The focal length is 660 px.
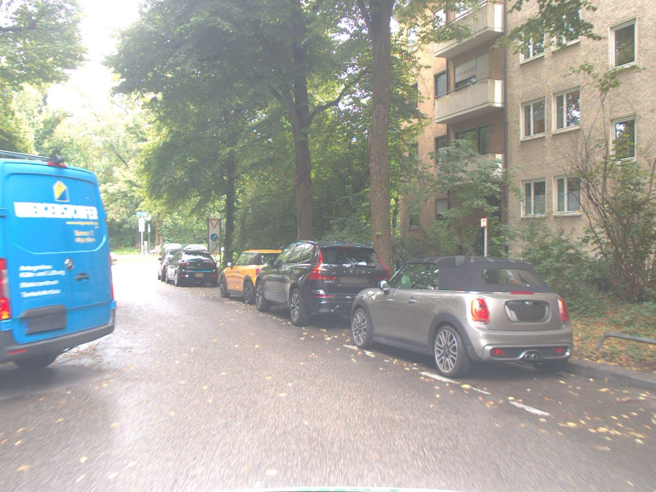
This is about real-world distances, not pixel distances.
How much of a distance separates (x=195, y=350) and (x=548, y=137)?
1813 cm

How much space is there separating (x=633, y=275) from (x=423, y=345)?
24.9 feet

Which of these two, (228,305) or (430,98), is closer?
(228,305)

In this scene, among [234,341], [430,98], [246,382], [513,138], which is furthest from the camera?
[430,98]

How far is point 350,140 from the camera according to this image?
29.1 m

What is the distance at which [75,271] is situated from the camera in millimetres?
6996

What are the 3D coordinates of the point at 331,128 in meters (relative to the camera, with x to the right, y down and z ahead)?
(0.11, -4.39, 25.89)

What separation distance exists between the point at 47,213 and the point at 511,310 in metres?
5.37

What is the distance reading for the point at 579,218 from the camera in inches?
887

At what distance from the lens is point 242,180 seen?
32533 mm

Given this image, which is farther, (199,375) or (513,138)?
(513,138)

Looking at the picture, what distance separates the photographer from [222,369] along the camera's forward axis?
8.24 m

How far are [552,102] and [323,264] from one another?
14.3m

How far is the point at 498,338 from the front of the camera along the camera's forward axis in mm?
7813

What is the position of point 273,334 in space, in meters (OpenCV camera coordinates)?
(-0.96, 1.48, 11.65)

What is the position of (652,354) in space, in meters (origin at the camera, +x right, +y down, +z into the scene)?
(4.22, 1.34, 8.74)

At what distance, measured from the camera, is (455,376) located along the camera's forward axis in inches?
315

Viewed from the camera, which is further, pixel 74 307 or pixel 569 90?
pixel 569 90

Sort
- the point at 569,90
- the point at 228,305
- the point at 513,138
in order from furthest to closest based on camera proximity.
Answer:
the point at 513,138, the point at 569,90, the point at 228,305

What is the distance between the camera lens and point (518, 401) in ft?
22.5

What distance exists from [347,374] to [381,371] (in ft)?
1.53

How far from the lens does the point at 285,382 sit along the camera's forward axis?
747 centimetres

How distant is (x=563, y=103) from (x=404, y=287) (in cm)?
1667
